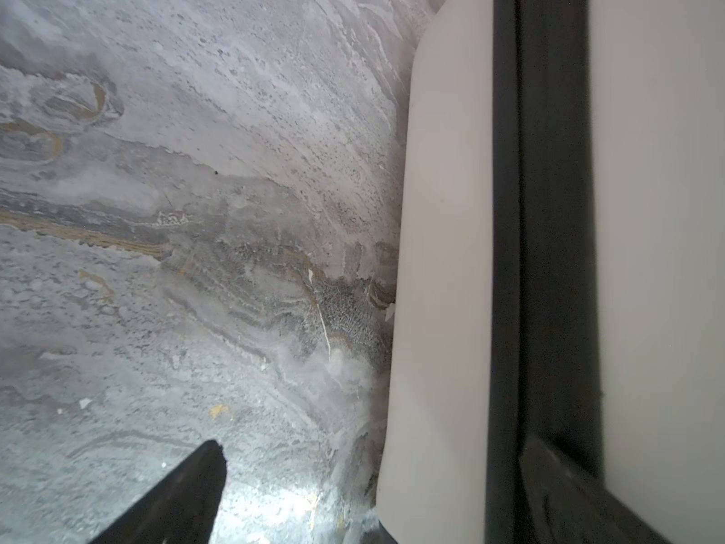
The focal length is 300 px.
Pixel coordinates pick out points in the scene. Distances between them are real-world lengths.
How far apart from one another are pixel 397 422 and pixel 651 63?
16.5cm

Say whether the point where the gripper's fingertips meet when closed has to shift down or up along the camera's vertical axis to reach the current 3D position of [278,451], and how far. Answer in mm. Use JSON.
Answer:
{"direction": "down", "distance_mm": 39}

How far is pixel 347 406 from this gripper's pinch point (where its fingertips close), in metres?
0.10

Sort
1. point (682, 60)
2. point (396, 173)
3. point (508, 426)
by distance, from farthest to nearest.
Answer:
point (396, 173) > point (508, 426) > point (682, 60)

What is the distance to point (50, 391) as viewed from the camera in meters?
0.12

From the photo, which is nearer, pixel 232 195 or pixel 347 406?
pixel 232 195

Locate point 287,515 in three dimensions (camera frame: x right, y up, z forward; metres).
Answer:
(-0.041, -0.126, 0.167)

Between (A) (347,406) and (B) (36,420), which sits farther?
(A) (347,406)

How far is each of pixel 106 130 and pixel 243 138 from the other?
0.187 feet

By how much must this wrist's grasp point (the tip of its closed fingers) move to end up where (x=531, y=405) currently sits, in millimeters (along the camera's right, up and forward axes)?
(55, 11, 7)

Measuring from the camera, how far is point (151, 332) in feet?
0.47

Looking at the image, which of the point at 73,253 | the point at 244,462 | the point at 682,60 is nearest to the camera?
the point at 682,60

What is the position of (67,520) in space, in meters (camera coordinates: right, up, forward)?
(-0.119, -0.094, 0.124)

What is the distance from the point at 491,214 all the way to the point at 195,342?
0.15 metres

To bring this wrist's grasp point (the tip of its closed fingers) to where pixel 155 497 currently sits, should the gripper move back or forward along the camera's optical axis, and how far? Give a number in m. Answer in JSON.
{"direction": "back", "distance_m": 0.021}

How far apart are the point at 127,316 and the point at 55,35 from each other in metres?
0.11

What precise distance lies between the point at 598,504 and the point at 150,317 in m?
0.17

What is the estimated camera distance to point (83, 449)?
128 millimetres

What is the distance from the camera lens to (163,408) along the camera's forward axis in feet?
0.47

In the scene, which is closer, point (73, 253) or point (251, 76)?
point (73, 253)

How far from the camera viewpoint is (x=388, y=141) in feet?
0.71

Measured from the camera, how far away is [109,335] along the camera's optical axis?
0.14m

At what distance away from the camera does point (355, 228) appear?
0.655 feet

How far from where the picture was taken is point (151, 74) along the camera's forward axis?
15.0 cm

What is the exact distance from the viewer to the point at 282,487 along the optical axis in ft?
0.55

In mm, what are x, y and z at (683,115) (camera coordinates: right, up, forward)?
(81, 37, 75)

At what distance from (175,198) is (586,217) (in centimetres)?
17.0
